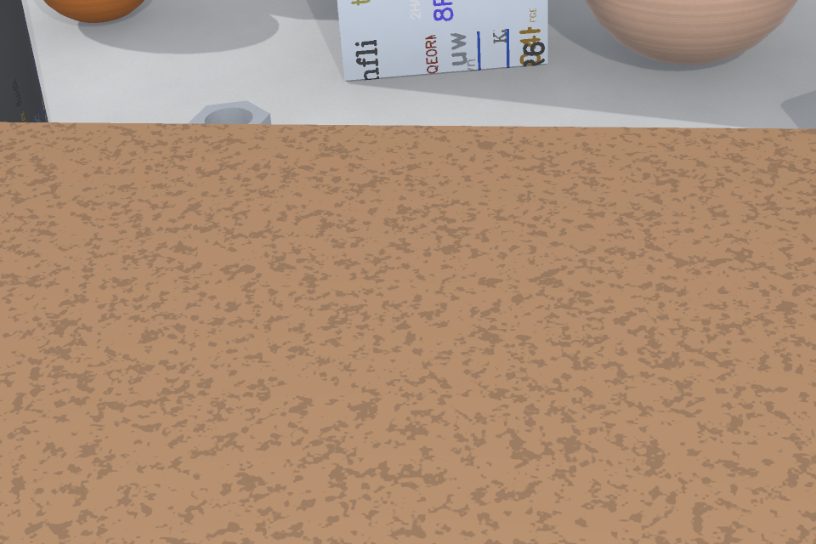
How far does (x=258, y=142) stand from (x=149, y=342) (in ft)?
0.170

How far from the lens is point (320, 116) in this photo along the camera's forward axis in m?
0.395

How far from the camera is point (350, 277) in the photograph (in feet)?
0.596

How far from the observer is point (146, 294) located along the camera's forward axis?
0.594 feet

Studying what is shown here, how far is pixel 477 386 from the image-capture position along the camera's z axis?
0.161 metres

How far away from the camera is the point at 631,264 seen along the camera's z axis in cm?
18.1

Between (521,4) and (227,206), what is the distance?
223 millimetres

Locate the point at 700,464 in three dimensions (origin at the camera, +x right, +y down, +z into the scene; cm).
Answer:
(3.1, 2.0, 14.8)

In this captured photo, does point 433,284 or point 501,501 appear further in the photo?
point 433,284

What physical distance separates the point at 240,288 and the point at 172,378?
2.0 centimetres

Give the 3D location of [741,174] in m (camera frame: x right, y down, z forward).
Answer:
(0.047, -0.014, 0.198)

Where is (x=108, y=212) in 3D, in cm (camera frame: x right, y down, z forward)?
(-4.3, -0.8, 19.9)

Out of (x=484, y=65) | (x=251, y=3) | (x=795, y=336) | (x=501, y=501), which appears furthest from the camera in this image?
(x=251, y=3)

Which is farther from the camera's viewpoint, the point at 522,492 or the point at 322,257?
the point at 322,257

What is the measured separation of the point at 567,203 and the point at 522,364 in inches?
1.46

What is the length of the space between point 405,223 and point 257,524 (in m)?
0.060

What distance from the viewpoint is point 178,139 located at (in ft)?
0.711

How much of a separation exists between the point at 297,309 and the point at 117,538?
43 millimetres

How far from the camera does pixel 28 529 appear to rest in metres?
0.146

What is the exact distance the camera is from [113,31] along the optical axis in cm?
45.4

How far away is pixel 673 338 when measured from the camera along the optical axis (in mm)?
167

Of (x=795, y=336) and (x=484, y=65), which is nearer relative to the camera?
(x=795, y=336)

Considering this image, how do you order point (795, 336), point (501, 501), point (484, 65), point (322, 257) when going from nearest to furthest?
point (501, 501) → point (795, 336) → point (322, 257) → point (484, 65)
